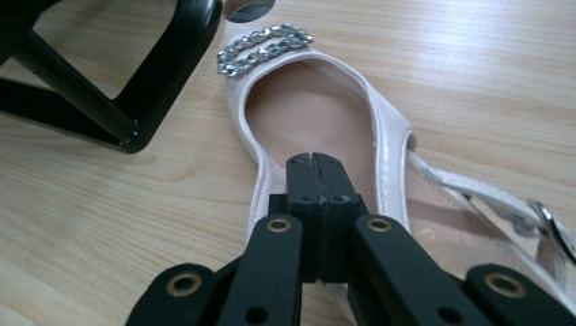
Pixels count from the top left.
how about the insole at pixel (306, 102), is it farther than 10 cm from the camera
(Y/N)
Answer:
Y
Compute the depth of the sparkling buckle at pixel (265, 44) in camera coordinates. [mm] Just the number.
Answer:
178
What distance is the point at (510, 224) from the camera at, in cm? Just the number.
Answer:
14
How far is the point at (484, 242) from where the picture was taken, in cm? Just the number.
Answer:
12
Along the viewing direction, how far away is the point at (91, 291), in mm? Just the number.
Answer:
170
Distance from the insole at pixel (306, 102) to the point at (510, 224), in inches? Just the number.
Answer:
5
